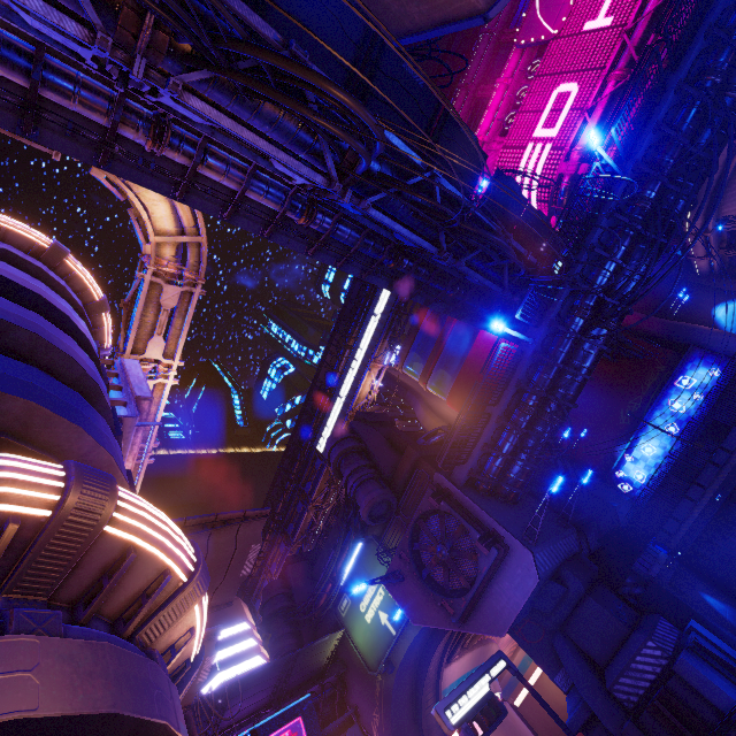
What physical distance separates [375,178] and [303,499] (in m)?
54.9

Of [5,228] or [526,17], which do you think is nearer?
[5,228]

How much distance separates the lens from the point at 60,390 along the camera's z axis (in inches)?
271

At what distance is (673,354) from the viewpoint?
29.1 m

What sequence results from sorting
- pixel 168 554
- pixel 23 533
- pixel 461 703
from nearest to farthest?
pixel 23 533
pixel 168 554
pixel 461 703

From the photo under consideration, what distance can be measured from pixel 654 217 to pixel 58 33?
66.2 ft

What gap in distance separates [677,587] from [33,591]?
25.8 metres

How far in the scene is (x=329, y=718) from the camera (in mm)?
25031

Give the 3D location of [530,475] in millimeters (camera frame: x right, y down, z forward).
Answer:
(8312, 5492, 18797)

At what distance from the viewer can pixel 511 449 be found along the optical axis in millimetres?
18109

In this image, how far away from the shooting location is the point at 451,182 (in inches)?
736

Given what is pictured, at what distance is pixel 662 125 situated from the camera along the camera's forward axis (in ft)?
47.5

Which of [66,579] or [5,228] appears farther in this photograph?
[5,228]

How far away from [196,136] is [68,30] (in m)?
4.97

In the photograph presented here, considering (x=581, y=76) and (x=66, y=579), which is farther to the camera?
(x=581, y=76)

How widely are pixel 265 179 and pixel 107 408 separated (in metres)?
8.36

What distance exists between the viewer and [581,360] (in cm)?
1725

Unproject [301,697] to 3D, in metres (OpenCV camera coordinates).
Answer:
(-4.44, 22.10, 24.69)

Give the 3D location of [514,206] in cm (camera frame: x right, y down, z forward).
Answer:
(898, -990, 2255)

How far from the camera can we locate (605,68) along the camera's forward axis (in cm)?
2681

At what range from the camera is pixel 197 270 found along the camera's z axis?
18.0 m

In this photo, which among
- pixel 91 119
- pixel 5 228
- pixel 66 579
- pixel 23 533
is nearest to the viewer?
pixel 23 533

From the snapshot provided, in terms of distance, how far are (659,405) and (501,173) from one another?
22.1 m
